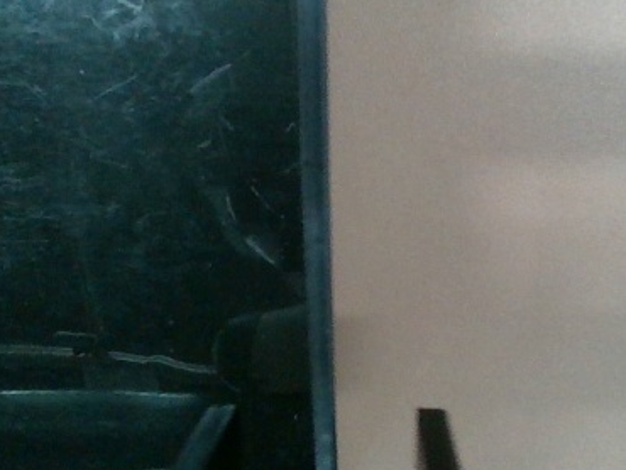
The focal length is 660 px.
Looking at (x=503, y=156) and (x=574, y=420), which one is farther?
(x=574, y=420)

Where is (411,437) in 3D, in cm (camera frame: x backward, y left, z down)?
(-23.3, -3.6, 7.2)

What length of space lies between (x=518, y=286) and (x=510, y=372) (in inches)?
1.28

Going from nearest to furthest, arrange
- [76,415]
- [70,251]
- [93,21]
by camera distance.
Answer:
[93,21], [70,251], [76,415]

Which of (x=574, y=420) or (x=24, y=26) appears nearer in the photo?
(x=24, y=26)

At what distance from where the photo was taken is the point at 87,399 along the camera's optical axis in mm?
237

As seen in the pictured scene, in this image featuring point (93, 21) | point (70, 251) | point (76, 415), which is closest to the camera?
point (93, 21)

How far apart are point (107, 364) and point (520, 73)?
0.17 metres

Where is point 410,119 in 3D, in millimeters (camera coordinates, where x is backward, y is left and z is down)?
(-192, -29, -35)

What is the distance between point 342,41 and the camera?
186 millimetres

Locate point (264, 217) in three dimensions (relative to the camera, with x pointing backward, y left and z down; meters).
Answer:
(-0.207, 0.015, -0.006)

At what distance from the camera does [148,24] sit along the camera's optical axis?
189 millimetres

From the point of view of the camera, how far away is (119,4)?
0.616 feet

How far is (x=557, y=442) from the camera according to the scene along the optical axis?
23.0 cm

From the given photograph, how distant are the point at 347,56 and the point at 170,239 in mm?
80

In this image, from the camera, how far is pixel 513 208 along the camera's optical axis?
0.20 metres

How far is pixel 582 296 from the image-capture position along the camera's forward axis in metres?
0.21

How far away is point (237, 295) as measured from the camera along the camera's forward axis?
217 millimetres

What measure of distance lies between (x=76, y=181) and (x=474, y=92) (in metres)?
0.12

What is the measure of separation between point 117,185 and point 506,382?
14.4 cm

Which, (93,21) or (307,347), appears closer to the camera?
(93,21)

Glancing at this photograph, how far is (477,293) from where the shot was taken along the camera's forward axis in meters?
0.21

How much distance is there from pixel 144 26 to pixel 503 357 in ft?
0.51
